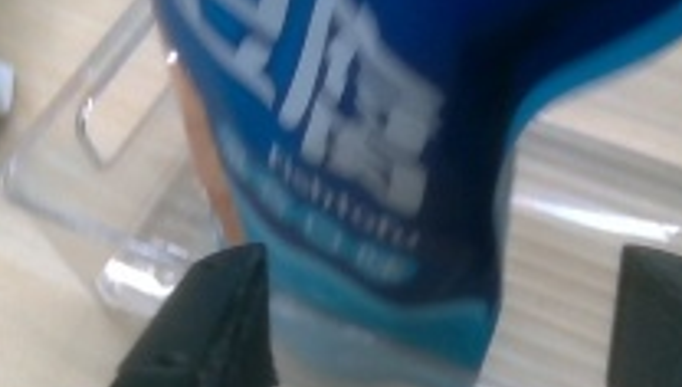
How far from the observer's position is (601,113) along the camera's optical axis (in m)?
0.314

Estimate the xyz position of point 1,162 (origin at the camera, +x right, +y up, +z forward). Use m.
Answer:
(-0.141, 0.013, 0.306)

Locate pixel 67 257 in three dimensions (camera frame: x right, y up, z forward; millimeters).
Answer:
(-105, -25, 280)

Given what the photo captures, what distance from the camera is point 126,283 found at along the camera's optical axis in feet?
0.897

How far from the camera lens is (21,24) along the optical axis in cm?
34.7

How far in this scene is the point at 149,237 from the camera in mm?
285

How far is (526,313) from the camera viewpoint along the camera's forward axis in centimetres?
26.5

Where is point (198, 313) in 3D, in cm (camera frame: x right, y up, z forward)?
(-1.6, -1.4, 8.2)

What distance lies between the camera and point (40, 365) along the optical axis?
258 mm

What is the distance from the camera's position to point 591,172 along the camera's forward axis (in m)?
0.298

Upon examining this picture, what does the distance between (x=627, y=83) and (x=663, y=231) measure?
7.7 cm

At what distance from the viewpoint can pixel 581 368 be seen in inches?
9.94

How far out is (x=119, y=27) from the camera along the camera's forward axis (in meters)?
0.236

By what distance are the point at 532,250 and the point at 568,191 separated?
1.30 inches
